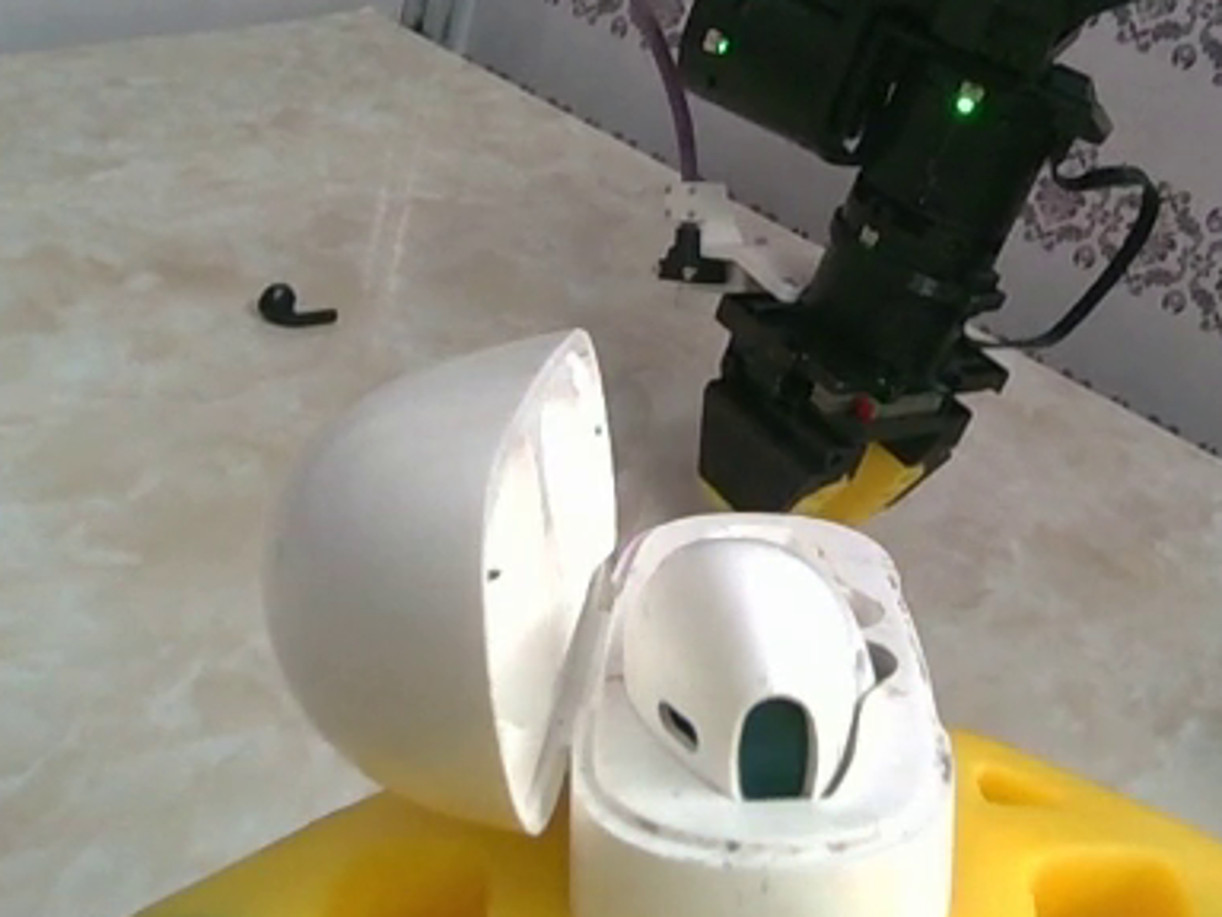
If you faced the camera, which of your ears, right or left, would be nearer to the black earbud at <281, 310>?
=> right
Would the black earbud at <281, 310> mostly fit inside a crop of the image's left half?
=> yes
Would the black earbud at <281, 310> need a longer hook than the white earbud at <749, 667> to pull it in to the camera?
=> yes
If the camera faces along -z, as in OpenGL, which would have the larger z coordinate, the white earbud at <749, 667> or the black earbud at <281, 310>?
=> the white earbud
